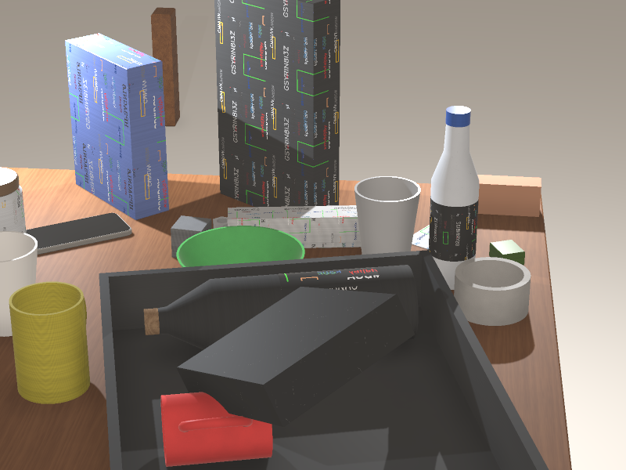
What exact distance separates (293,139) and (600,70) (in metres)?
3.177

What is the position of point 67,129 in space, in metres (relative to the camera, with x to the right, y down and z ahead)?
(-0.755, -0.324, 4.414)

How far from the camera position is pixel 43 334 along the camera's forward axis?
5.040 ft

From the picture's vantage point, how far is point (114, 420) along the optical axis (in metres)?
1.403

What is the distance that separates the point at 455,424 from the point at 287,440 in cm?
18.2

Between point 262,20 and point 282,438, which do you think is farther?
point 262,20

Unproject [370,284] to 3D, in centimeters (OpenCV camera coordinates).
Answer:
(6.6, 5.7, 164.6)

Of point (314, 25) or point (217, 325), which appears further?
point (314, 25)

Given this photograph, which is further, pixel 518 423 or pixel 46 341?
pixel 46 341

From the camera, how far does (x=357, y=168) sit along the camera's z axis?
4129 mm

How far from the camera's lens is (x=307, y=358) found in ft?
4.429

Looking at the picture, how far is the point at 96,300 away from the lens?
70.71 inches

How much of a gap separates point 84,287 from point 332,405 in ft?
1.401

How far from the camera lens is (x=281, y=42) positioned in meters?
1.917

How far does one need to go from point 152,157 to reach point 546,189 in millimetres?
2171

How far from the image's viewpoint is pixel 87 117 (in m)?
2.050

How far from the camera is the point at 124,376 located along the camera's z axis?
63.81 inches

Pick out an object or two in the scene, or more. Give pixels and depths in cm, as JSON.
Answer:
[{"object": "block", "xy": [509, 195], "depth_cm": 201.9}]
